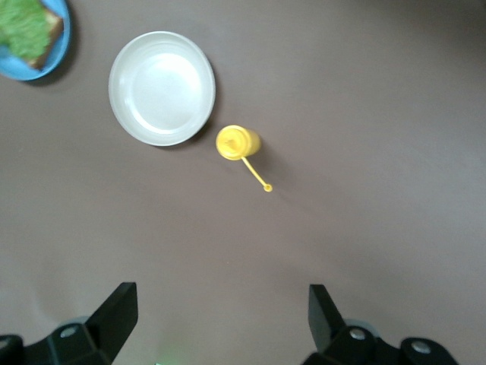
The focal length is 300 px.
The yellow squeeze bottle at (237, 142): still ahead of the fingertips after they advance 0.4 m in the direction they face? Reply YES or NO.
NO

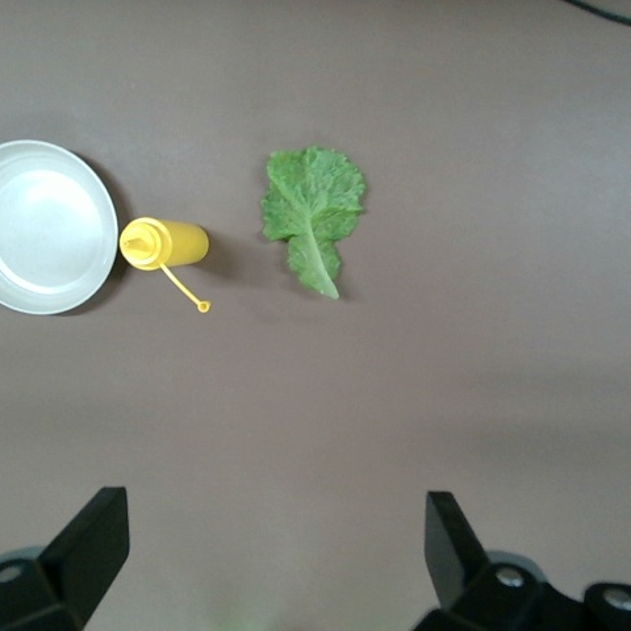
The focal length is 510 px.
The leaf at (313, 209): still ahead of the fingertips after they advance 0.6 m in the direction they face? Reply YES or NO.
NO

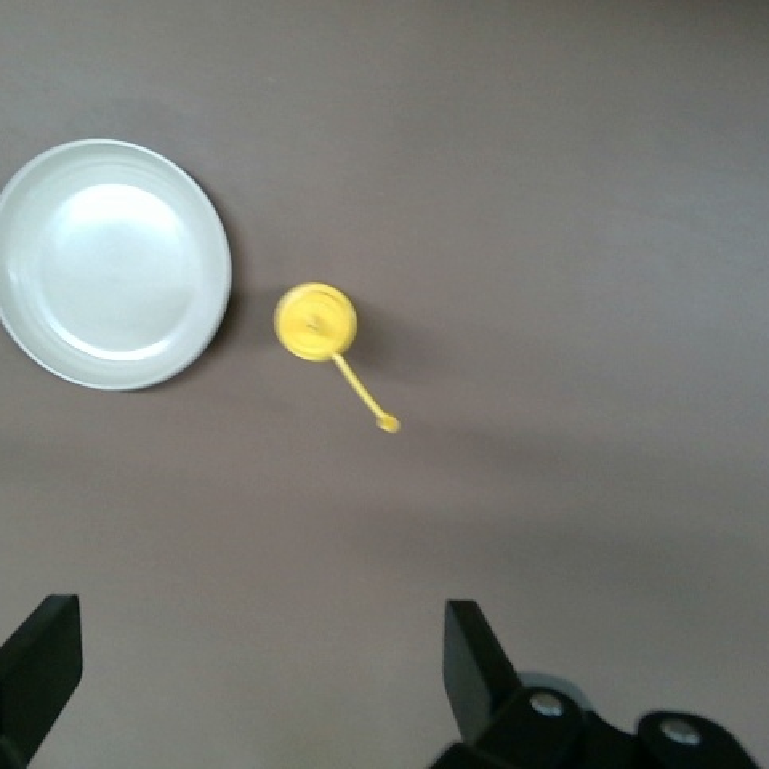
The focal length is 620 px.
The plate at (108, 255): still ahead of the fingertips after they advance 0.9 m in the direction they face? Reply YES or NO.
NO

